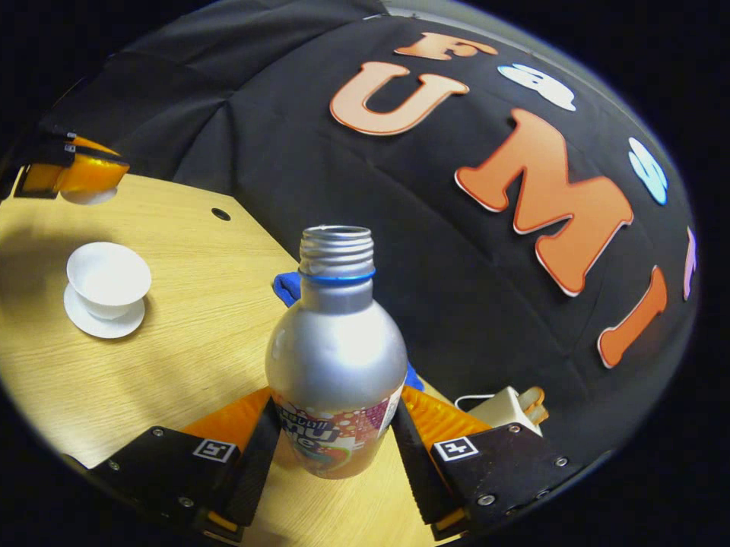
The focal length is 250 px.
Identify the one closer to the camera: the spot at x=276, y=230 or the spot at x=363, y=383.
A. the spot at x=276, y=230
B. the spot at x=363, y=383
B
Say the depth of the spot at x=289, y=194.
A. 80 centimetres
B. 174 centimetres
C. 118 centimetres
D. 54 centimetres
D
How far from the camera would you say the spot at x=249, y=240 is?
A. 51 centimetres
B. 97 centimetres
A
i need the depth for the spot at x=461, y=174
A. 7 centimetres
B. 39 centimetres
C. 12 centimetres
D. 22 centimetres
B
